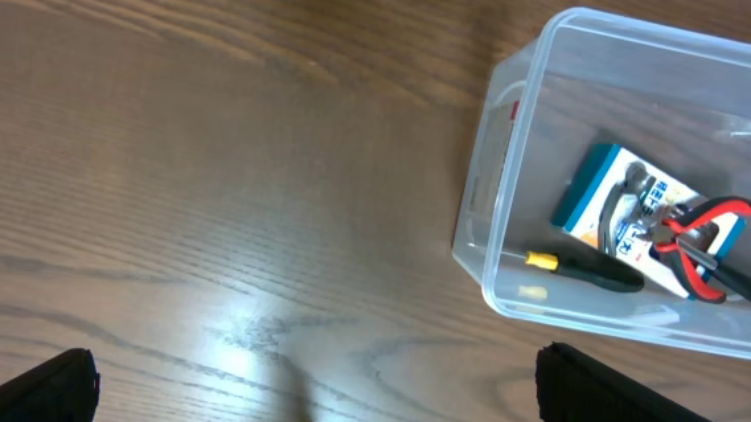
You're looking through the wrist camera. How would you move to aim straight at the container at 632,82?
right: 24.2 cm / up: 1.6 cm

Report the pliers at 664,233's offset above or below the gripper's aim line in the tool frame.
down: 8.5 cm

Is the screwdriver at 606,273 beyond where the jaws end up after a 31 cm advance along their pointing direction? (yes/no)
no

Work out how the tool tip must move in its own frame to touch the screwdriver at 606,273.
right: 23.0 cm / down: 13.0 cm / forward: 22.8 cm

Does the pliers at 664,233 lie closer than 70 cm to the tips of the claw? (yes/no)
yes

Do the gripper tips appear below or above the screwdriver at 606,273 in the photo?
below

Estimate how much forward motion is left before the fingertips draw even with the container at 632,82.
about 28.2 cm

